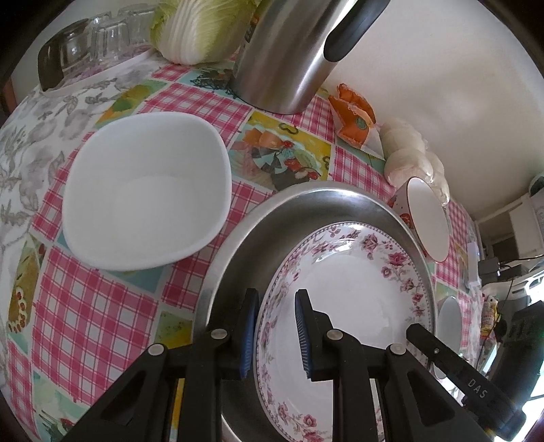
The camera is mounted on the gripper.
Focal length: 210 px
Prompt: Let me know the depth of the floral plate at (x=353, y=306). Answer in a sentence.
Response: That's 15.5 centimeters.

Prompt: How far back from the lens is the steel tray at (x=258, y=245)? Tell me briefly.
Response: Estimated at 11.9 centimeters.

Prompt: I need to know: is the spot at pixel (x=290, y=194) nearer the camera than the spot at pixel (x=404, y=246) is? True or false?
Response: True

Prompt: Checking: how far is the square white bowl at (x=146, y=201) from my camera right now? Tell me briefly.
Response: 15.1 centimeters or so.

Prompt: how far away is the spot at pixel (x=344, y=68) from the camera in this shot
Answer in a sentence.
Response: I'd estimate 29.7 centimeters.

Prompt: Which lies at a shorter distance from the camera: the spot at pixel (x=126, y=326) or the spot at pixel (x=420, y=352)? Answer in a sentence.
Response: The spot at pixel (x=126, y=326) is closest.

